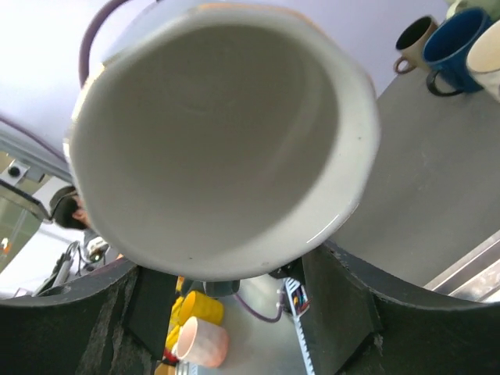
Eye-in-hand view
- In gripper-forward terms, how far away is the dark blue mug at column 447, row 66 from the tips?
- 0.328 m
- So is the dark blue mug at column 447, row 66 left of the fingers, or right of them?
- right
- How far are the pincers' tips from the cream mug at column 221, row 146?
- 0.050 m
